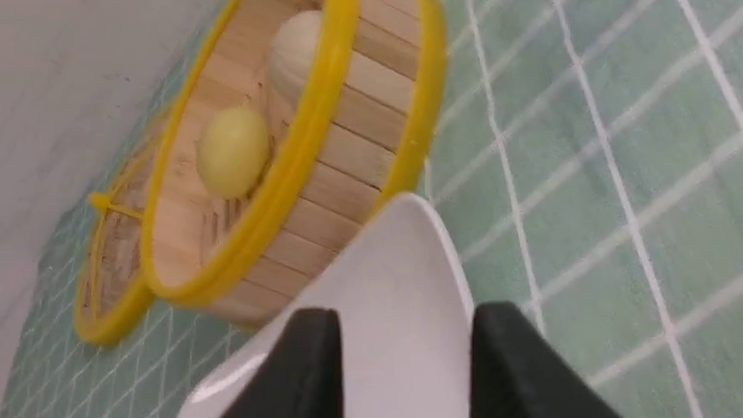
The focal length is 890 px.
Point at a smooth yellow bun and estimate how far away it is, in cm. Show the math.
Position in the image: (234, 153)
Endpoints: (212, 193), (254, 109)
Apparent span = √((254 − 212)² + (193 − 109)²) = 94 px
Physical span ≈ 5.6 cm
Depth = focal length × physical span / apparent span = 890 × 5.6 / 94 = 53.0 cm
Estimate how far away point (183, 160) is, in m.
0.603
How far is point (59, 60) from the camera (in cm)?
98.5
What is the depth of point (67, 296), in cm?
99.1
